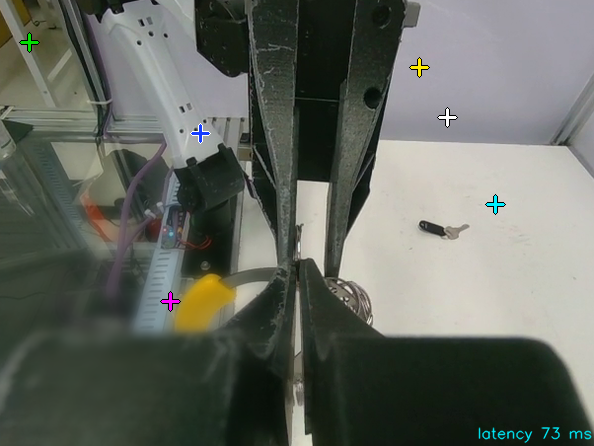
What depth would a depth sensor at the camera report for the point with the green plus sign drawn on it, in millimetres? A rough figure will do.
1677 mm, roughly.
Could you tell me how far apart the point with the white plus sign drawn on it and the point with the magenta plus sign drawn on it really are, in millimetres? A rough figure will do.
My estimate is 684 mm.
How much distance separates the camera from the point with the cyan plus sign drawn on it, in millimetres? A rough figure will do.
Its depth is about 695 mm.
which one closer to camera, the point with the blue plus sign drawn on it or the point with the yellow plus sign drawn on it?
Looks like the point with the blue plus sign drawn on it.
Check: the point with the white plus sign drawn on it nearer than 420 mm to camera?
no
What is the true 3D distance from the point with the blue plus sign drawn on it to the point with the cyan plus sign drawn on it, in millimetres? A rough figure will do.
I'd say 534 mm.
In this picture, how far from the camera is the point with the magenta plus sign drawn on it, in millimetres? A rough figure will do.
526 mm, roughly.
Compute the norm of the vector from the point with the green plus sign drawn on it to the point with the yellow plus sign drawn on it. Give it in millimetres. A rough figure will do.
It's about 1761 mm.
